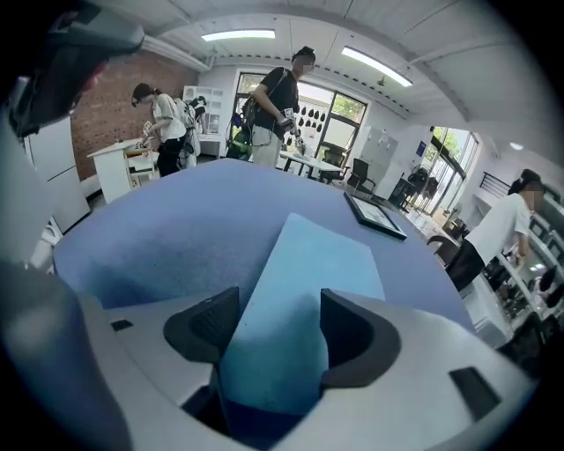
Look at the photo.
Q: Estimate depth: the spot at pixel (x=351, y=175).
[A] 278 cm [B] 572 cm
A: A
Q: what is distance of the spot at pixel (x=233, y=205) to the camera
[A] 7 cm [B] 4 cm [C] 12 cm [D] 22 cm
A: D
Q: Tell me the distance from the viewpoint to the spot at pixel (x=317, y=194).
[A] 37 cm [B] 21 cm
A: A
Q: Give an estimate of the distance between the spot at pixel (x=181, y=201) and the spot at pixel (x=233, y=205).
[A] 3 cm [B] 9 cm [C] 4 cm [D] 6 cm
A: B
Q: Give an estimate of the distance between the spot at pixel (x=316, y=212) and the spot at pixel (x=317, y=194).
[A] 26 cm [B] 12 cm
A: B
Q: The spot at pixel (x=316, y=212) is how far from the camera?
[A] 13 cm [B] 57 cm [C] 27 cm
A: C
